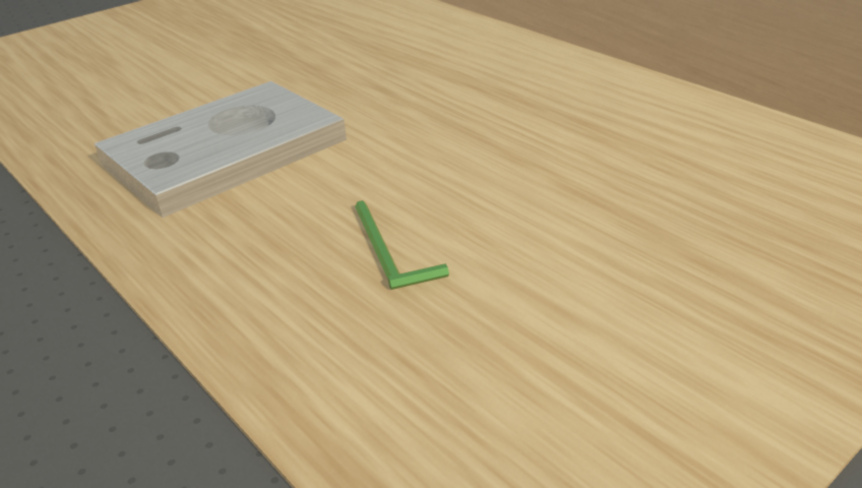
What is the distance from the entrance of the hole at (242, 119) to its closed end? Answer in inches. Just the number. 0.2
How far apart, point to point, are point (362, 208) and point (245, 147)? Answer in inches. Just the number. 2.5
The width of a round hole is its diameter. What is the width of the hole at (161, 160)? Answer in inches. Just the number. 0.6
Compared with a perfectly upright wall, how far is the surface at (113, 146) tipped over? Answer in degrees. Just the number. 90
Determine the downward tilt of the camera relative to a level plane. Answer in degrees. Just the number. 35
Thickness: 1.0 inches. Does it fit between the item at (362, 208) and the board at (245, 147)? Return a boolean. True
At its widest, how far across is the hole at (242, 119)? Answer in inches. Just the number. 1.2
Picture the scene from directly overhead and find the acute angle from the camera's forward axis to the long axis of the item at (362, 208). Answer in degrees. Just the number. 16
